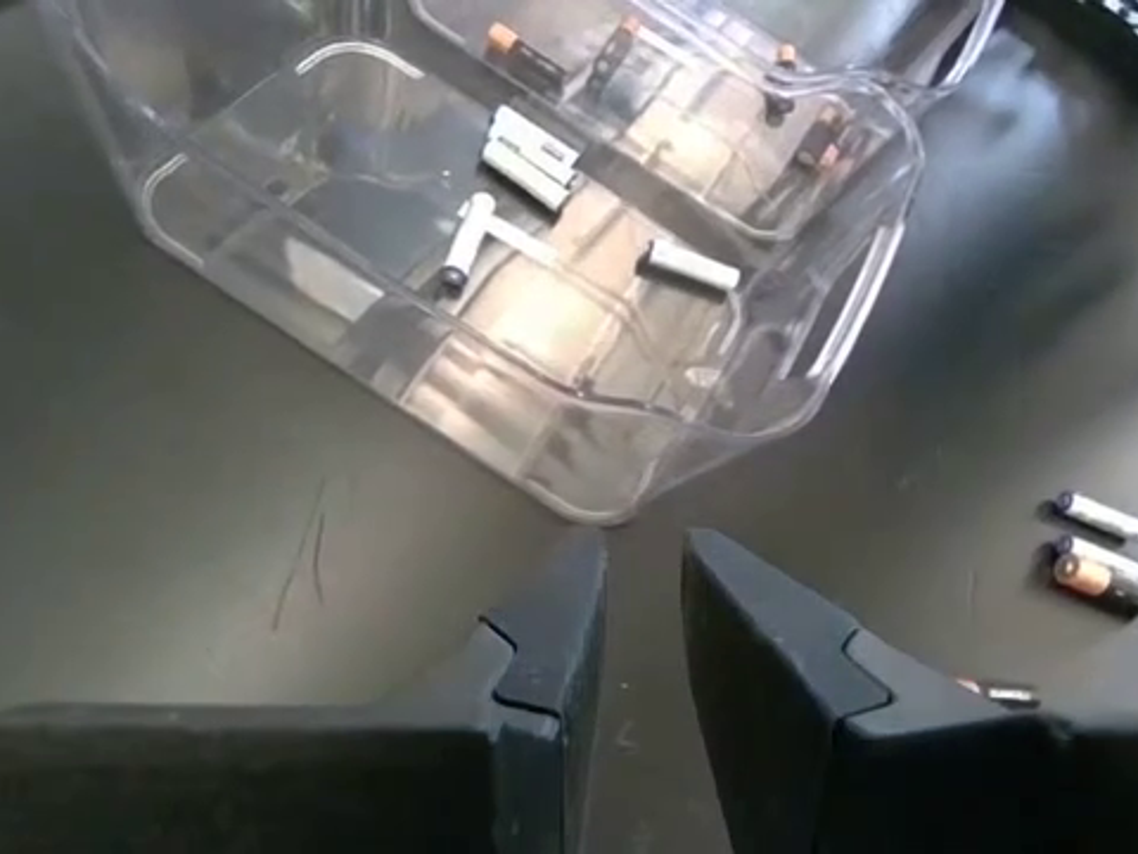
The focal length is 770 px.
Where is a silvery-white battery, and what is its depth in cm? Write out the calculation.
Location: (499, 155)
Edges: (485, 144), (563, 202)
Apparent size = sqrt((563 - 485)^2 + (202 - 144)^2) = 97 px
Actual size: about 4.2 cm
Depth = focal length * actual size / apparent size = 770 * 4.2 / 97 = 33.3 cm
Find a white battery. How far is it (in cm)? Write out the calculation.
Location: (672, 259)
Edges: (648, 249), (738, 280)
Apparent size = sqrt((738 - 648)^2 + (280 - 249)^2) = 95 px
Actual size: about 4.3 cm
Depth = focal length * actual size / apparent size = 770 * 4.3 / 95 = 34.9 cm
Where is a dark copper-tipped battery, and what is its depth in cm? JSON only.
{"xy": [1082, 577], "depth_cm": 31.9}
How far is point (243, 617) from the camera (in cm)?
23.5
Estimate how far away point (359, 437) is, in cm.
27.0
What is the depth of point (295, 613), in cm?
24.0
